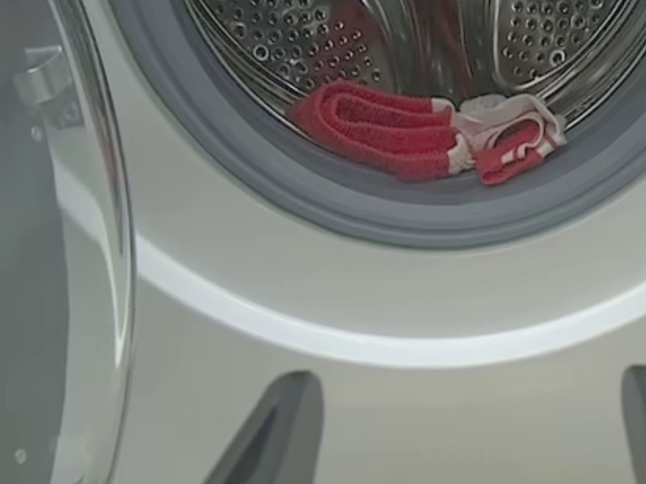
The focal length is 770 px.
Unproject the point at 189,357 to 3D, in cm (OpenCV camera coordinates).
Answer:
(-7.0, 6.2, 42.5)

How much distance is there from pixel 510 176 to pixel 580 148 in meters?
0.040

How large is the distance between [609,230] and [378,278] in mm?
126

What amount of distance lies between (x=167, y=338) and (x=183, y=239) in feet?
0.180

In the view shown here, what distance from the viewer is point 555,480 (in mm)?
475

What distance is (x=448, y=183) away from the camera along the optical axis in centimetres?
41.1

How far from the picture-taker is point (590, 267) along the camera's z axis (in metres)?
0.400

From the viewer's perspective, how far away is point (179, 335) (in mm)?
416

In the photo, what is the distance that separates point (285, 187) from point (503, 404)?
179 millimetres

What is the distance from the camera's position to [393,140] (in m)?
0.418

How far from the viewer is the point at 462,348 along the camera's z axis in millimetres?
423

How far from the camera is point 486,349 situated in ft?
1.381

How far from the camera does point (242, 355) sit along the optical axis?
0.423 m

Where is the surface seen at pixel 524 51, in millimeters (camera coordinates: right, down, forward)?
(112, -107, 425)

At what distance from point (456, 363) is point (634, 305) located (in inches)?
4.09

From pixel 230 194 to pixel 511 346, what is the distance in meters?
0.172

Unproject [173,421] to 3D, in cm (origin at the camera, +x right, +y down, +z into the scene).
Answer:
(-8.4, 10.4, 45.4)

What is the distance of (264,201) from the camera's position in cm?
39.4
